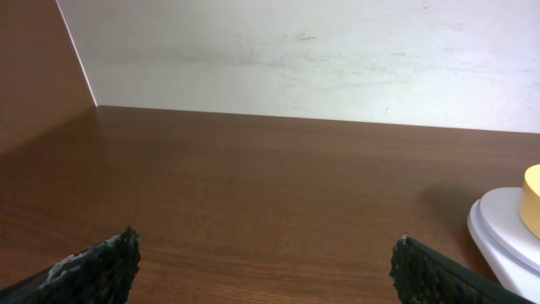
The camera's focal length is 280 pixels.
**Range to the white scale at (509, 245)?**
10 inches

**For alignment with the white scale, would you move the gripper left or right?**
right

